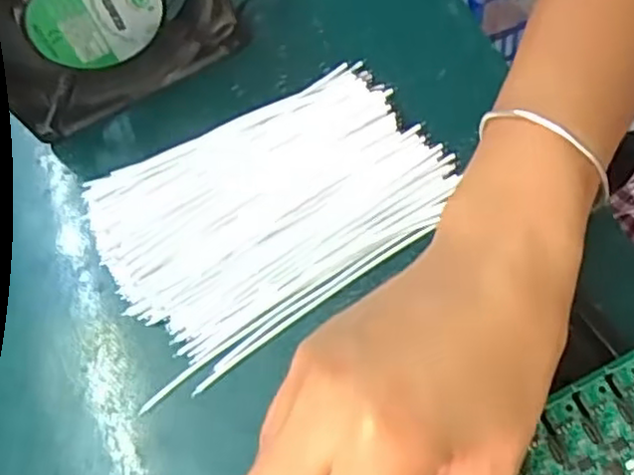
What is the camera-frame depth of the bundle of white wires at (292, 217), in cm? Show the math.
Edge pixels: (125, 311), (454, 156)
Physical span across the line of sight ≈ 17.2 cm
Span in pixels = √((454 - 125)² + (311 - 156)²) = 364 px
Focal length ≈ 700 px
Depth = focal length · physical span / span in pixels = 700 · 17.2 / 364 = 33.1 cm
